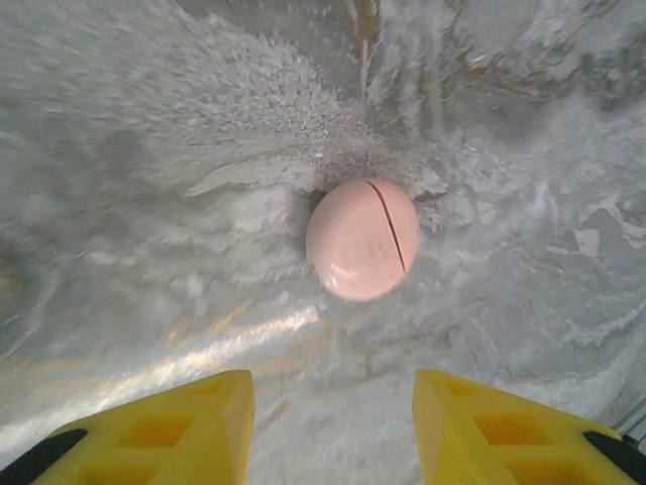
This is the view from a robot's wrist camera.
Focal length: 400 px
Looking through the camera, the case is about 14.9 centimetres away.
To fit around the case, the fingers should spread 4.8 centimetres.
